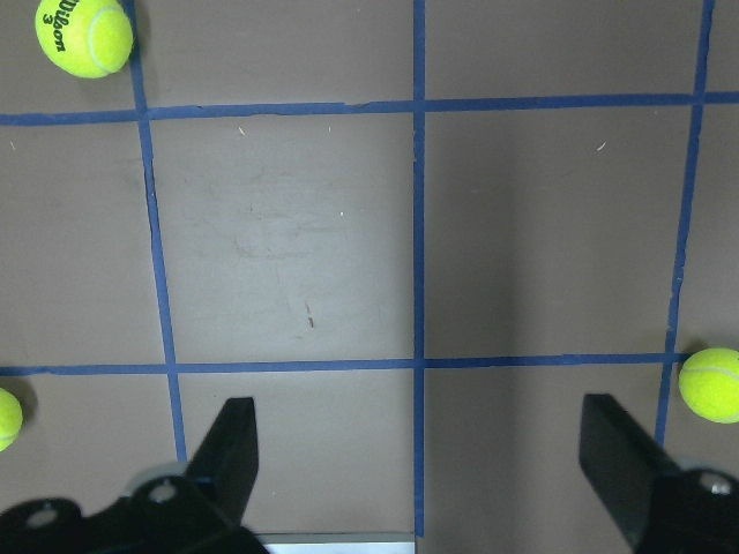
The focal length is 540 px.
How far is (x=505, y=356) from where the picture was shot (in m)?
0.518

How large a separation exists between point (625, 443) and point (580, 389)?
0.440 metres

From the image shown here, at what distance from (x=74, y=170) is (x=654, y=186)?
515 millimetres

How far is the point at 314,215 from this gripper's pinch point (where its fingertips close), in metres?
0.347

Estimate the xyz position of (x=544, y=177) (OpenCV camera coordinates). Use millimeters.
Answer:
(146, -87, 478)

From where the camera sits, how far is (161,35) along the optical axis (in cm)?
45.1

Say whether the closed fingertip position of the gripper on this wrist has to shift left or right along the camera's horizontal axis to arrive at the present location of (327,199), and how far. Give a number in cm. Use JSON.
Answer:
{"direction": "left", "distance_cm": 5.8}

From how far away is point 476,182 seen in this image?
47.9cm

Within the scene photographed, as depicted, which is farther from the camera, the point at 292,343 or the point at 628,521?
the point at 292,343

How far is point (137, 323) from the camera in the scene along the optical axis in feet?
1.682

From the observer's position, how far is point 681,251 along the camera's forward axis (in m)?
0.494

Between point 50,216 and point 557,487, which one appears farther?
point 557,487

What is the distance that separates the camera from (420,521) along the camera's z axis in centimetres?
56.3

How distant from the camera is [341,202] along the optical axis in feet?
1.588

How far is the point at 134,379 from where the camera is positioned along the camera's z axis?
0.526m

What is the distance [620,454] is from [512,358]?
40.8 cm

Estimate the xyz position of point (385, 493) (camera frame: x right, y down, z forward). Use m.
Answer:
(0.006, 0.225, 0.555)

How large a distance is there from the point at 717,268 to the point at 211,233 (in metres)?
0.466

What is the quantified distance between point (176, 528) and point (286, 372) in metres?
0.443

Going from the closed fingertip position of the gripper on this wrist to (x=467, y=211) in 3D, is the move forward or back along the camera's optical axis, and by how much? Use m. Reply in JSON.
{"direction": "forward", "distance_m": 0.326}

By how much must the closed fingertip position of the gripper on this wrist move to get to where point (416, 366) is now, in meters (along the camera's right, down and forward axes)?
(0.024, 0.050, 0.362)

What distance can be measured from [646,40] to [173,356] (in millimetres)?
508

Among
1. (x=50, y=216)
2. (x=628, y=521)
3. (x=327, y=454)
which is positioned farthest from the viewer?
(x=327, y=454)

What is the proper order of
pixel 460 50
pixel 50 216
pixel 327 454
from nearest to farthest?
pixel 460 50 < pixel 50 216 < pixel 327 454

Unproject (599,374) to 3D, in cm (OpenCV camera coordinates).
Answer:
(21.4, 9.6, 52.2)

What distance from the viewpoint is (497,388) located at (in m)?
0.527
